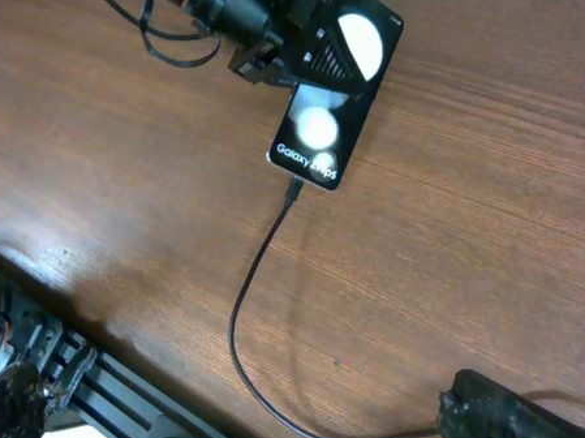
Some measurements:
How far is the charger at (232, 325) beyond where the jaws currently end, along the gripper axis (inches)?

Roughly 9.1 in.

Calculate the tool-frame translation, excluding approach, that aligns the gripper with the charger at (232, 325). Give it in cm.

1.6 cm left / 15.8 cm down.

